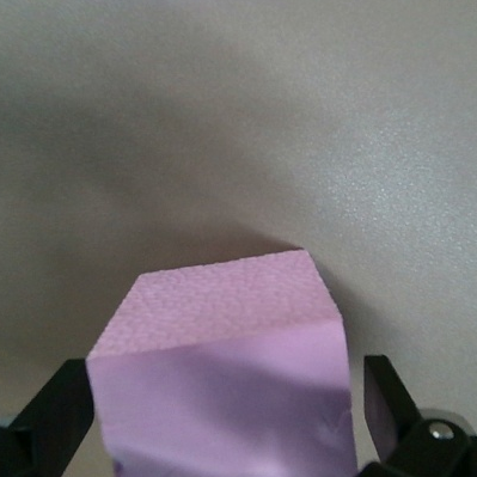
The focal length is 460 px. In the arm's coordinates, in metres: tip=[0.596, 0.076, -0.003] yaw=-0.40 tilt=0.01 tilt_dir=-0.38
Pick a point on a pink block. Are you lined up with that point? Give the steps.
Pink block: pixel (221, 386)
Going straight down, the gripper lands at: (229, 362)
Gap right in the image ≈ 0.002 m
Gap up in the image ≈ 0.025 m (measured parallel to the ground, though from here the point appears below the landing spot)
Image right, in the arm's axes = (cos(yaw), sin(yaw)) = (cos(-0.40), sin(-0.40)) = (0.921, -0.389)
Image up, in the arm's axes = (-sin(yaw), cos(yaw)) = (0.389, 0.921)
Move = gap right · image right + gap up · image up = 0.002 · (0.921, -0.389) + 0.025 · (0.389, 0.921) = (0.012, 0.022) m
Goal = tip + move = (0.596, 0.076) + (0.012, 0.022) = (0.608, 0.098) m
Length of the move = √(0.012² + 0.022²) = 0.025 m
Lined up (within 0.02 m)? 0.025 ≥ 0.02, so no
